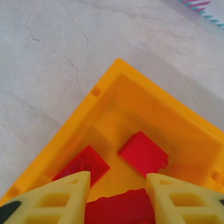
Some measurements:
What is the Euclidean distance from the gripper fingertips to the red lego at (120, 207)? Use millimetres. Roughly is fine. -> 14 millimetres.
